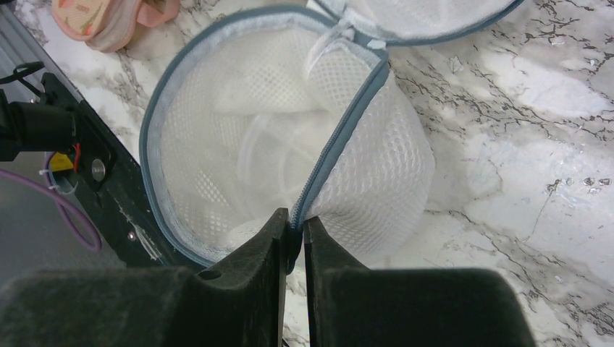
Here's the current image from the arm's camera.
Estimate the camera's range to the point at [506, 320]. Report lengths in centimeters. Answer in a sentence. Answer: Seen from the camera, the point at [506, 320] lies at a depth of 3.1 cm.
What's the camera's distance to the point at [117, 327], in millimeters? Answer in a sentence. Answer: The distance between the lens and the point at [117, 327] is 30 mm.
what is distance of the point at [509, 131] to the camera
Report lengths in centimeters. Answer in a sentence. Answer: The distance between the lens and the point at [509, 131] is 20.2 cm.
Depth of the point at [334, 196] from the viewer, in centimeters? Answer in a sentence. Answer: The camera is separated from the point at [334, 196] by 13.2 cm.
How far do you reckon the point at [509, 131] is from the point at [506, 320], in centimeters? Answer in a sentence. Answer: As the crow flies, the point at [509, 131] to the point at [506, 320] is 20.8 cm.
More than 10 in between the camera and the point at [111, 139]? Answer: Yes.
